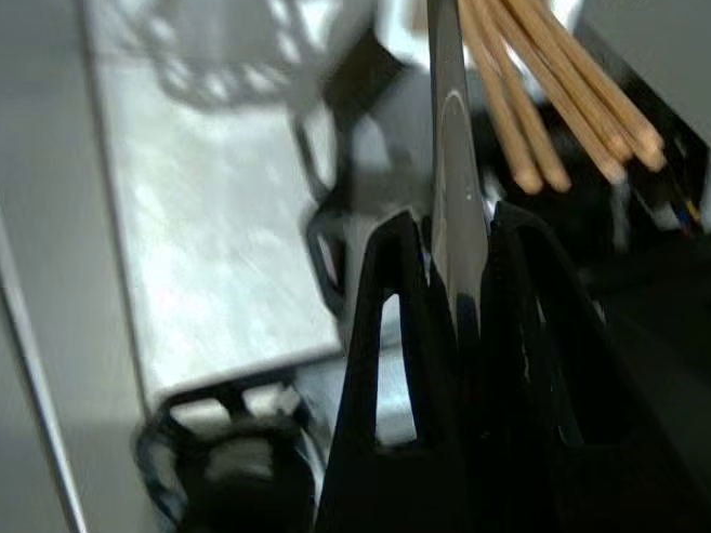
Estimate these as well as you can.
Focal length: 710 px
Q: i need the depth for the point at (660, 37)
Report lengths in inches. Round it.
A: 13 inches
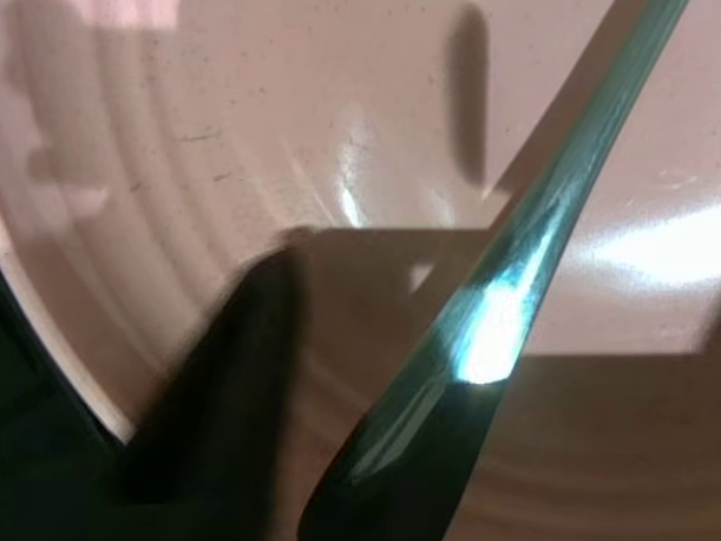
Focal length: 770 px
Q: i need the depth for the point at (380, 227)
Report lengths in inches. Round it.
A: 5 inches
